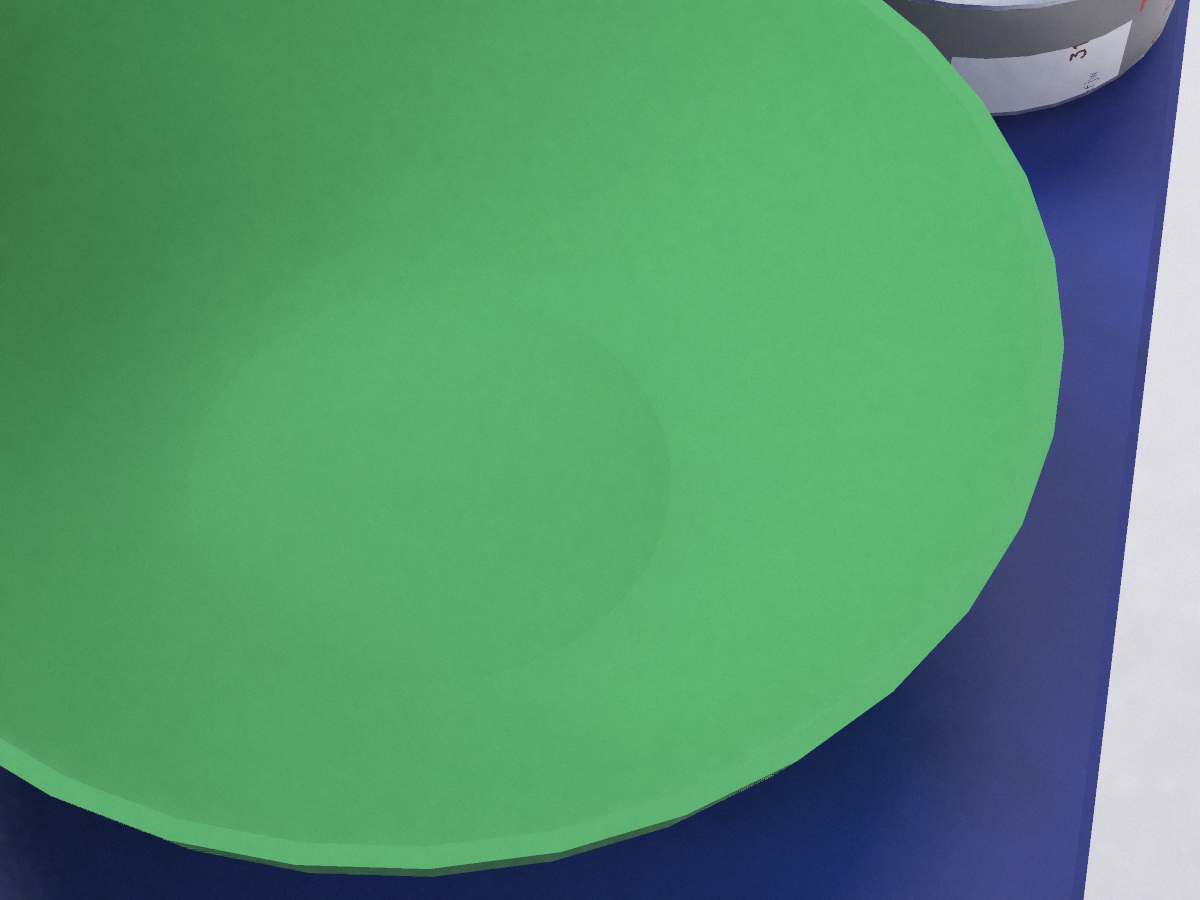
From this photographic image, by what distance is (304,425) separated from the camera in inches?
15.26

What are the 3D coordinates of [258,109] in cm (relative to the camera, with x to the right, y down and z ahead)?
(-5.8, -5.7, 40.5)

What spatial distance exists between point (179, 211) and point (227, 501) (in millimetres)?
54

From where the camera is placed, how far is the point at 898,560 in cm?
34.6

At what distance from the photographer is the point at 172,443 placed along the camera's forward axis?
38.4 cm

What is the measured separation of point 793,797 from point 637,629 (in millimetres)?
35

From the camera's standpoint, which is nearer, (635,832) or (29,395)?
(635,832)

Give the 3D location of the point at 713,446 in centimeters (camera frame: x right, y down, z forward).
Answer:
(1.8, -0.1, 38.5)

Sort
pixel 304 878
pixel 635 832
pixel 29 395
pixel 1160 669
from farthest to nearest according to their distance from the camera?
pixel 1160 669 → pixel 29 395 → pixel 304 878 → pixel 635 832

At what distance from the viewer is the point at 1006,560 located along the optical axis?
14.92 inches

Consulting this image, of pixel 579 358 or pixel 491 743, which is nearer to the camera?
pixel 491 743

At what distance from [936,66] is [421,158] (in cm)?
9.2

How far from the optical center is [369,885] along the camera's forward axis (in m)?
0.345

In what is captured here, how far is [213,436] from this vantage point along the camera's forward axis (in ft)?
1.267

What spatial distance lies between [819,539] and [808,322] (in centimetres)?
4.1

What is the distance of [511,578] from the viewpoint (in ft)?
1.217

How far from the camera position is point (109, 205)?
39.4cm
